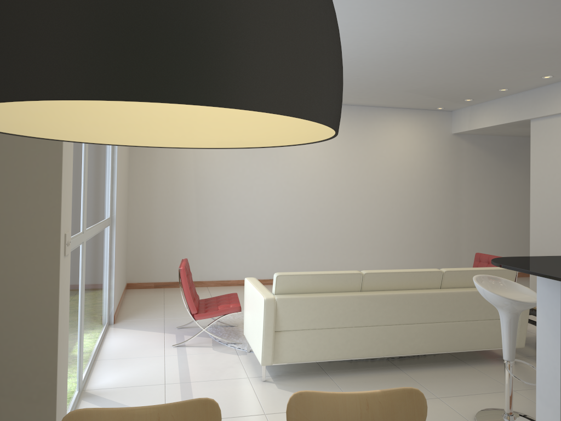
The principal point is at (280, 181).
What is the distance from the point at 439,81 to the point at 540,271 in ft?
15.7

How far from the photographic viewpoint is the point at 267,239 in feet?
27.4

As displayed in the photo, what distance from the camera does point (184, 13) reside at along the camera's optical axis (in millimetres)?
522

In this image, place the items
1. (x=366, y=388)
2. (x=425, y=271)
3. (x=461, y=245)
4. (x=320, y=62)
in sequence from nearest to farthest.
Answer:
(x=320, y=62), (x=366, y=388), (x=425, y=271), (x=461, y=245)

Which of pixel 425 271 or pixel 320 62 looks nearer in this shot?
pixel 320 62

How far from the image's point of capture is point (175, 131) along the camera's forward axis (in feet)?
3.58

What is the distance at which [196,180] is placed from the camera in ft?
26.5

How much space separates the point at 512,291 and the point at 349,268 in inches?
206

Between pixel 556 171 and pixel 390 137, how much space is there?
2874 millimetres

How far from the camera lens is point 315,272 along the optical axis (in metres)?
4.16

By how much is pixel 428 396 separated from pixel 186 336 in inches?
105

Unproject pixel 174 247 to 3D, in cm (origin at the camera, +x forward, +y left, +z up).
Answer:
(799, 175, -108)

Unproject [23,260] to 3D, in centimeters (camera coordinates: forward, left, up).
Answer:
(215, 114, -35)

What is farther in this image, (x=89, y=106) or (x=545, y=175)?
(x=545, y=175)

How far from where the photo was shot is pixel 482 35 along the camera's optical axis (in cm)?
483

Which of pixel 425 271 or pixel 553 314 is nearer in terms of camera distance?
pixel 553 314

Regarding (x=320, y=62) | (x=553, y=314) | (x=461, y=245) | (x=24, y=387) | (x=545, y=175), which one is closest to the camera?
(x=320, y=62)

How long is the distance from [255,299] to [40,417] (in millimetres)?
2313

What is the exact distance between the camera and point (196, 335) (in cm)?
500

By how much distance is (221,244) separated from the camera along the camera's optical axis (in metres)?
8.17

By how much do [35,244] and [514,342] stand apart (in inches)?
122

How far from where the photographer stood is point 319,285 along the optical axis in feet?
13.6

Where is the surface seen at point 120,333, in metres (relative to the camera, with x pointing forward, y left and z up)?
(5.42, 1.79, -1.69)
